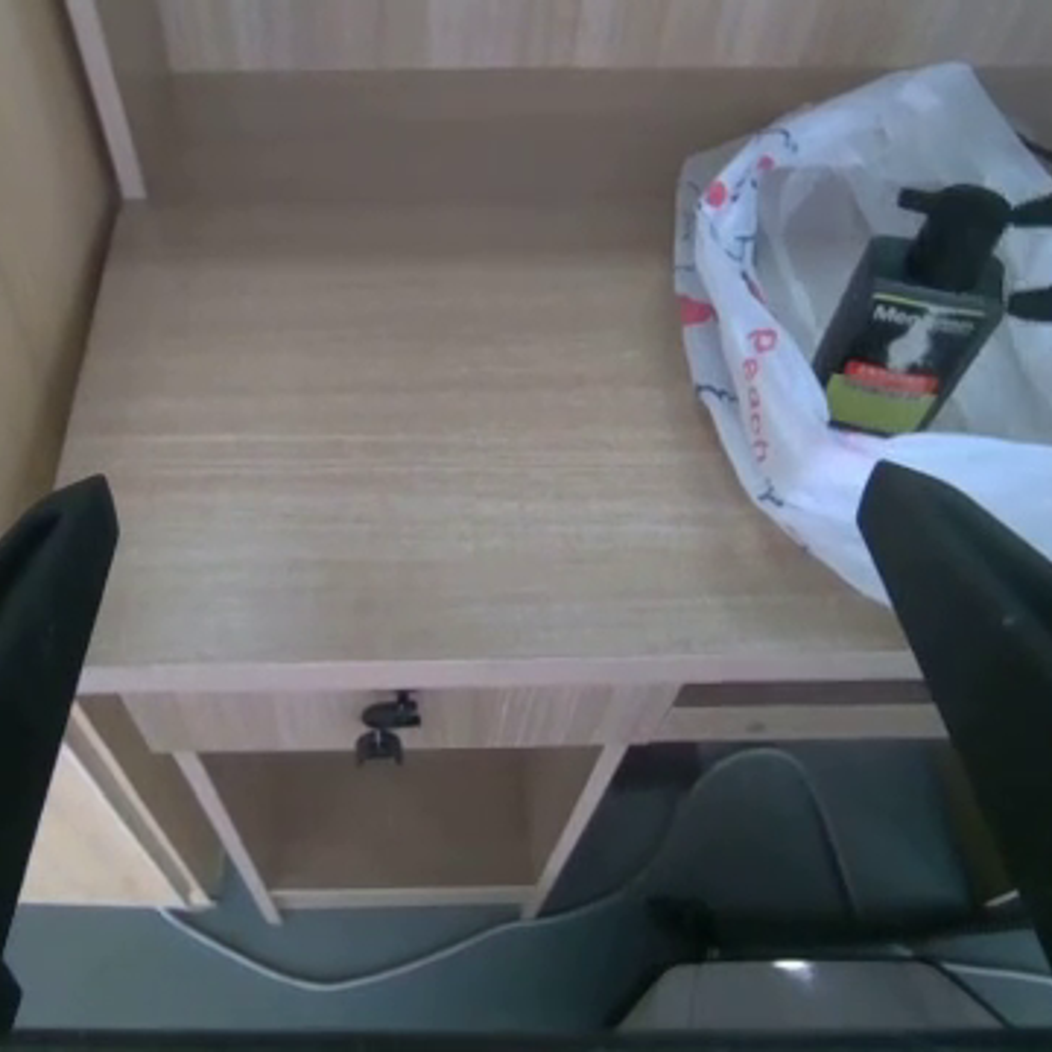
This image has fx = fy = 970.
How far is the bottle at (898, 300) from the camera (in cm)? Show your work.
True size ≈ 6.5 cm
Endpoints: (852, 277), (983, 343)
Apparent size = √((983 - 852)² + (343 - 277)²) = 147 px
Depth = focal length × true size / apparent size = 970 × 6.5 / 147 = 42.9 cm
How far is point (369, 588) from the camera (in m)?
0.44
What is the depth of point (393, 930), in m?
1.01
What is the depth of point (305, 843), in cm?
94.7
